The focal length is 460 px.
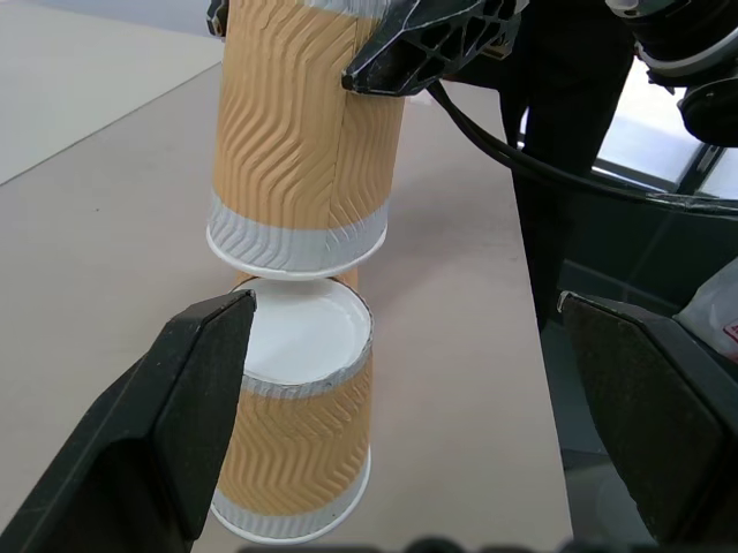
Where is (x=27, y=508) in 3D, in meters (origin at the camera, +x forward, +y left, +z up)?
(0.051, 0.039, -0.027)

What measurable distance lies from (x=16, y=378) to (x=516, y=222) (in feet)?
1.167

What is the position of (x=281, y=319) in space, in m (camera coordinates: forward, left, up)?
(0.148, 0.029, -0.013)

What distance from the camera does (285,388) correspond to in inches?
5.14

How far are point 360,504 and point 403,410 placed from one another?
0.172ft

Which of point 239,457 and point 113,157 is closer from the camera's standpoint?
point 239,457

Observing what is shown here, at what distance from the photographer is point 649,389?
2.84 inches

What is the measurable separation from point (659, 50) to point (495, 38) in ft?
0.653

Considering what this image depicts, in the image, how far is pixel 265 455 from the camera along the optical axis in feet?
0.472

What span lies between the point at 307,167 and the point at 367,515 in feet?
0.463

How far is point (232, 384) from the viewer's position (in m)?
0.090

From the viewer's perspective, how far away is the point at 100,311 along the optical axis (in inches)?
9.93

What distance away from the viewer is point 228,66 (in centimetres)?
12.6

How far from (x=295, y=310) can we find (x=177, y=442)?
0.090 metres

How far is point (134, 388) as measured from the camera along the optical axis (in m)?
0.063

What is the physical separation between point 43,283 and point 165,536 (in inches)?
10.18

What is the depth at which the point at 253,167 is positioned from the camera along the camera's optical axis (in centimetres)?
13.1

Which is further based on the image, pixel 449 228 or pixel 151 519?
pixel 449 228

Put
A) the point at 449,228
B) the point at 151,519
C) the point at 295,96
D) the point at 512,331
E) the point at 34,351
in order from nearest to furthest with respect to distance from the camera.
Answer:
the point at 151,519 → the point at 295,96 → the point at 34,351 → the point at 512,331 → the point at 449,228

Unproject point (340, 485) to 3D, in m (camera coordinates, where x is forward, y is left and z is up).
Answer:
(0.166, 0.011, -0.076)

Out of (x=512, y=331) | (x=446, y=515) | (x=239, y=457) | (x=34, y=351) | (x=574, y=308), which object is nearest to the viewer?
(x=574, y=308)

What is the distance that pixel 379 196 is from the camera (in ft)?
0.497

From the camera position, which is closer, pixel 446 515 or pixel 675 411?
pixel 675 411
